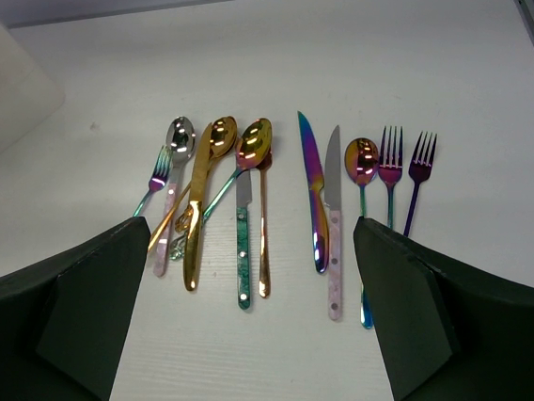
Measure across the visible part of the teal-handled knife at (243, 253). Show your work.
Real size ≈ 16.2 cm
Endpoints: (243, 172), (243, 309)
Apparent size = 309 − 172 = 137 px
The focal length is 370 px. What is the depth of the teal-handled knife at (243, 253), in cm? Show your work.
Depth = focal length × real size ÷ apparent size = 370 × 16.2 ÷ 137 = 43.8 cm
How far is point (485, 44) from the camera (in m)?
0.49
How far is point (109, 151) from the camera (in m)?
0.53
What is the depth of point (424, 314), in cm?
8.7
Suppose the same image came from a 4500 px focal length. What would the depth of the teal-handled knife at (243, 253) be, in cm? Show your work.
Depth = focal length × real size ÷ apparent size = 4500 × 16.2 ÷ 137 = 532.1 cm
